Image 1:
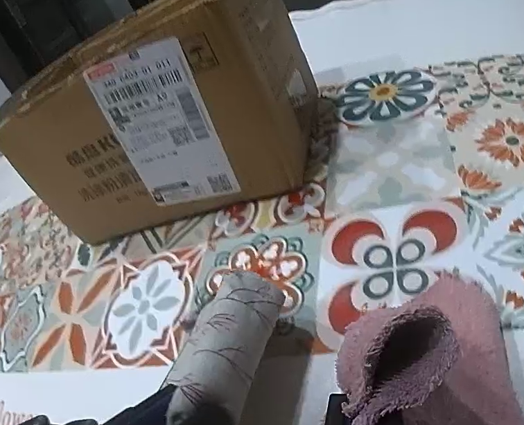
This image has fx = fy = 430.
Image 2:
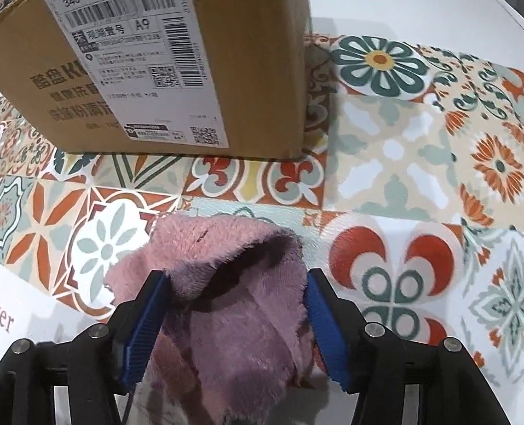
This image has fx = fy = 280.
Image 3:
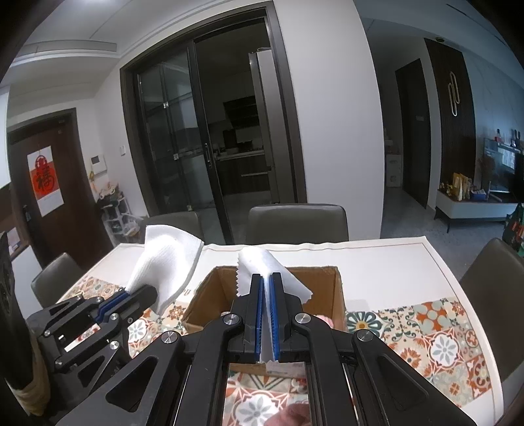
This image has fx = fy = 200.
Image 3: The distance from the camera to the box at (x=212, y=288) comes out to 354 mm.
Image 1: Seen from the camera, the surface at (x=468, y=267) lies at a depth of 206 mm.
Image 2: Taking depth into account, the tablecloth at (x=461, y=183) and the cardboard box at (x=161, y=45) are 187 mm apart.
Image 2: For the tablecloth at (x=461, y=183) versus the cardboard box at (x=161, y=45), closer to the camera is the cardboard box.
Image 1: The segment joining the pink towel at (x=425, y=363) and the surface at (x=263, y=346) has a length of 93 mm.
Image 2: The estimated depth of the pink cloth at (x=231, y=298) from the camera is 122 mm.
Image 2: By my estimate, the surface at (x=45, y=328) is 152 mm from the camera.
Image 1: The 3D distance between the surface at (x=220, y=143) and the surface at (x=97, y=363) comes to 176 mm.
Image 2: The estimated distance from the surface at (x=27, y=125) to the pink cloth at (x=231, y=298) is 373 mm.
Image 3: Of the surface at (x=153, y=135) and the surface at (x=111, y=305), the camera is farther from the surface at (x=153, y=135).
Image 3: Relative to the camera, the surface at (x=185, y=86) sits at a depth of 1273 mm.
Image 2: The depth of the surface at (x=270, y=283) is 117 mm.
